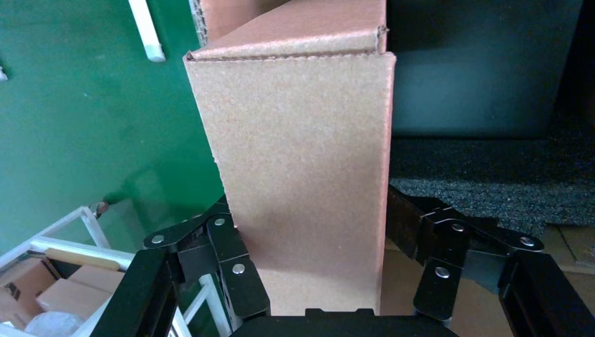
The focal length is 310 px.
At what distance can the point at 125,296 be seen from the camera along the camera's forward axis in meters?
0.085

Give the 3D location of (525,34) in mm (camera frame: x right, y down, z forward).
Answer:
(213, -129, 284)

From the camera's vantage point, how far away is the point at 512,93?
1.021 ft

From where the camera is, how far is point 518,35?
0.286 meters

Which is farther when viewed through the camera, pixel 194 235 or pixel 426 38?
pixel 426 38

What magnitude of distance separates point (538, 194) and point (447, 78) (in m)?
0.145

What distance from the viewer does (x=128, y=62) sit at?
1245 millimetres

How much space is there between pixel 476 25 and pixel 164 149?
4.693 feet

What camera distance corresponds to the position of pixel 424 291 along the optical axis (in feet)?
0.281

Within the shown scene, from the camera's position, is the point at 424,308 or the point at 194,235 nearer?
the point at 424,308

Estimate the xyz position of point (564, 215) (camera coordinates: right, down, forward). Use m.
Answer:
(0.221, 0.036, 0.251)

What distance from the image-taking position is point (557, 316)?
0.077 m

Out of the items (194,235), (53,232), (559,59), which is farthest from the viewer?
(53,232)

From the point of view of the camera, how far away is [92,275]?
115.3 cm

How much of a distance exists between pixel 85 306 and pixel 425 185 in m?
1.229

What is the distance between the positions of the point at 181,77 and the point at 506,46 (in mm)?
1154

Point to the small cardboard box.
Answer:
(302, 161)

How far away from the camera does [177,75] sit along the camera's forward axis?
1.203 m
